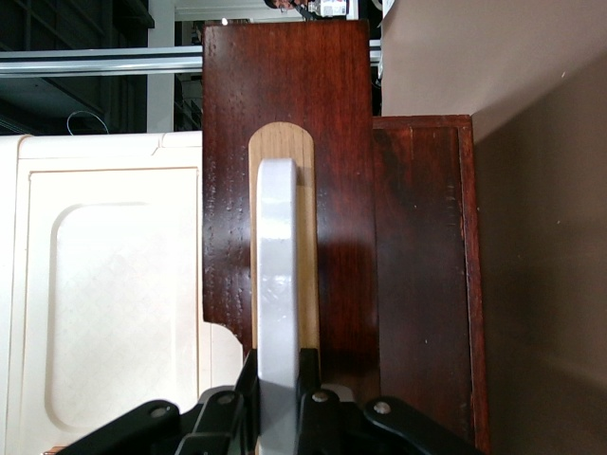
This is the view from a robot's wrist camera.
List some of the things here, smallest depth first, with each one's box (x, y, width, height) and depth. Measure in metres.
dark wooden cabinet: [203, 22, 285, 428], 0.314 m
white plastic bin: [0, 132, 242, 323], 0.329 m

